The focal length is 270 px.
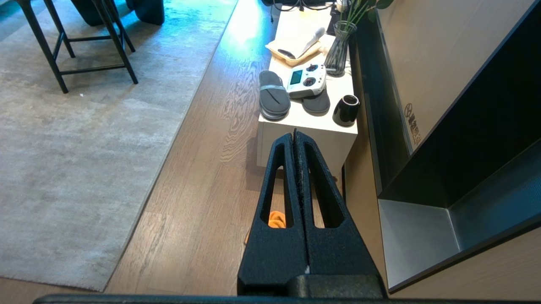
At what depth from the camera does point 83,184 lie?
1.252 m

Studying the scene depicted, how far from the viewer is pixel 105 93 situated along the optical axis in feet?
5.381

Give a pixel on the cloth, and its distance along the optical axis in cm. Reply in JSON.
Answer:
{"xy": [276, 220], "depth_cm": 122.4}

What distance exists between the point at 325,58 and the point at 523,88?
799 mm

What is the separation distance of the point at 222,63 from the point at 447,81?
1546 mm

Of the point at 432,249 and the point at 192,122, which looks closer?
the point at 432,249

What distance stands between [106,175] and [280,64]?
0.981 metres

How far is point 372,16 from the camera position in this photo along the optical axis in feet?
3.735

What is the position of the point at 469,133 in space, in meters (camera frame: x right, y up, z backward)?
(0.493, 0.037, -0.665)

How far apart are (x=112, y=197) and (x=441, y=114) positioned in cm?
129.9

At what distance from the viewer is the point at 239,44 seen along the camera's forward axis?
2068 mm

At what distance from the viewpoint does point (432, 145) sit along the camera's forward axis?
2.327 feet

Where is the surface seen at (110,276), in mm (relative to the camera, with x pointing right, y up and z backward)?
(-606, -486, -1013)

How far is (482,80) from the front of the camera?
555 mm

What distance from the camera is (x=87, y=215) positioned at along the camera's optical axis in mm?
1161

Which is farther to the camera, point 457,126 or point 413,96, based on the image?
point 413,96

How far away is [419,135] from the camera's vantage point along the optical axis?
72.9cm

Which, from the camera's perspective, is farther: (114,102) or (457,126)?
(114,102)
